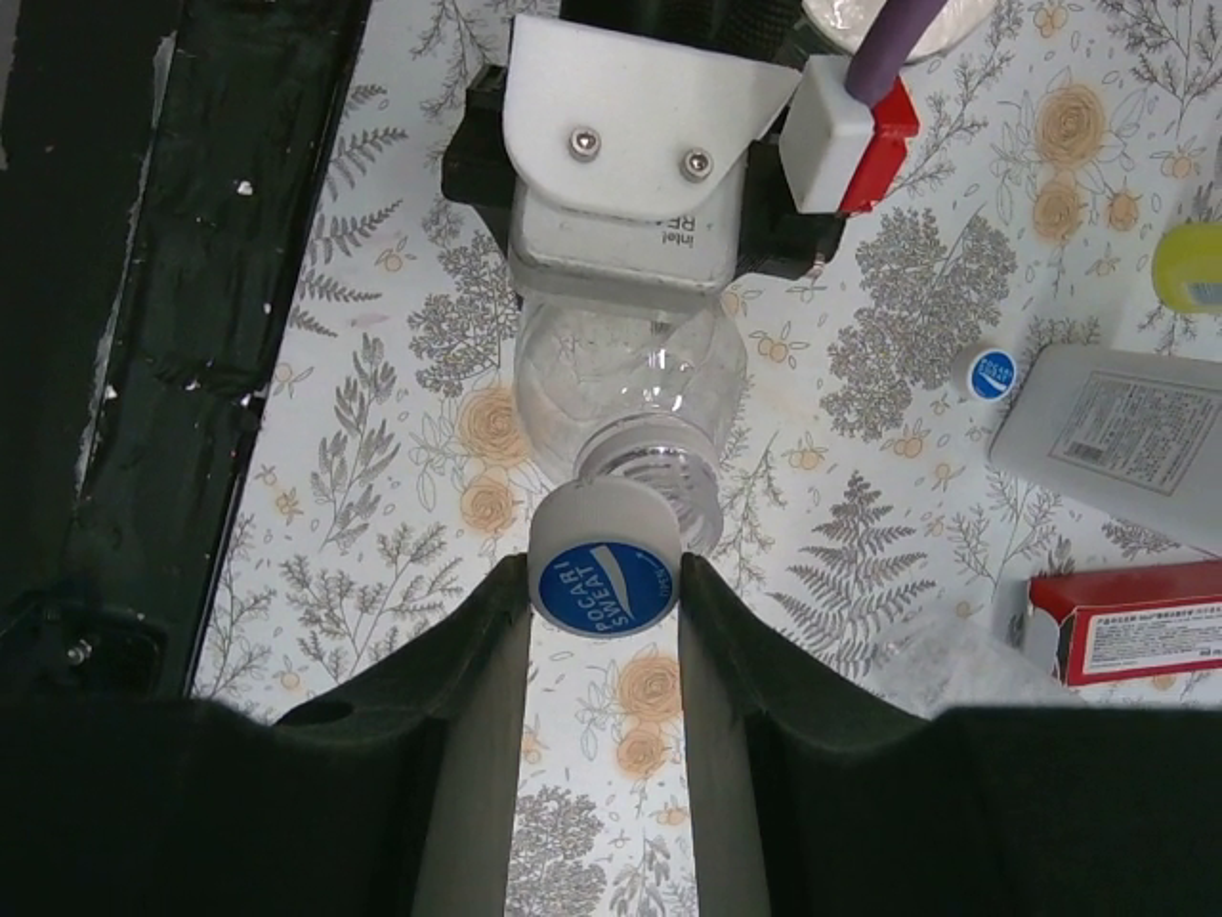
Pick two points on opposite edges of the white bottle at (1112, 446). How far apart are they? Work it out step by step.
Real size ≈ 7.8 cm
Opposite edges: (1105, 511), (1124, 351)
Apparent size = √((1124 − 1105)² + (511 − 351)²) = 161 px
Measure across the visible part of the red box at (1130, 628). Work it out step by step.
Real size ≈ 6.2 cm
Opposite edges: (1124, 569), (1135, 677)
Apparent size = √((1135 − 1124)² + (677 − 569)²) = 109 px
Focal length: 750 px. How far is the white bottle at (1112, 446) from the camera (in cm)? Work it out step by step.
Distance = focal length × real size ÷ apparent size = 750 × 7.8 ÷ 161 = 36.3 cm
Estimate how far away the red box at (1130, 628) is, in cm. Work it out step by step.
Distance = focal length × real size ÷ apparent size = 750 × 6.2 ÷ 109 = 42.7 cm
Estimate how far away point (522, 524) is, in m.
0.386
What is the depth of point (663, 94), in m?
0.131
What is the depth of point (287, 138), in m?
0.328
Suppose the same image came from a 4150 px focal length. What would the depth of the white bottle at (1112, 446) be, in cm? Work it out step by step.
Distance = focal length × real size ÷ apparent size = 4150 × 7.8 ÷ 161 = 201.1 cm
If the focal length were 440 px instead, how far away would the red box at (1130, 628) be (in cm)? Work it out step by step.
Distance = focal length × real size ÷ apparent size = 440 × 6.2 ÷ 109 = 25.0 cm
